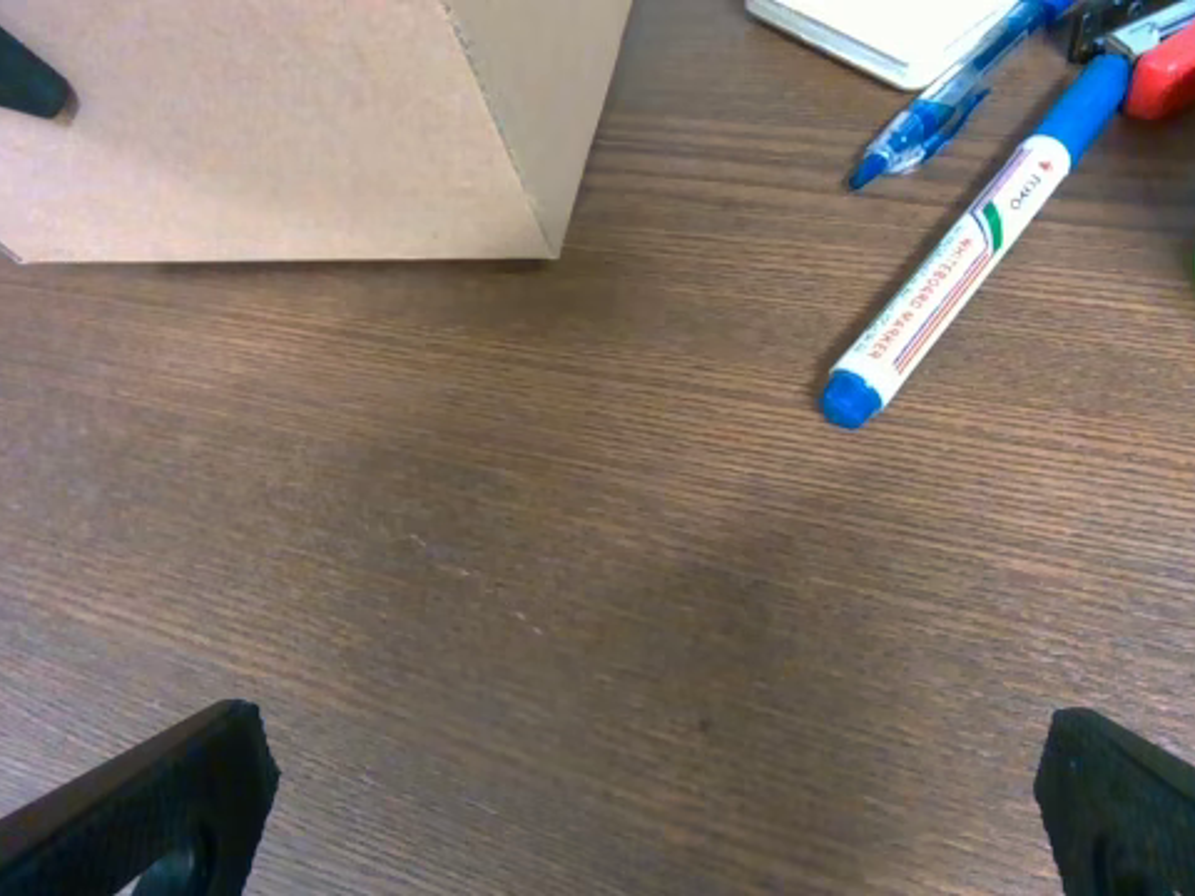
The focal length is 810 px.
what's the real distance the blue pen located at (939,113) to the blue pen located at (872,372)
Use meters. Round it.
Around 0.10 m.
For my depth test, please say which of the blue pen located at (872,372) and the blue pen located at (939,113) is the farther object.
The blue pen located at (939,113).
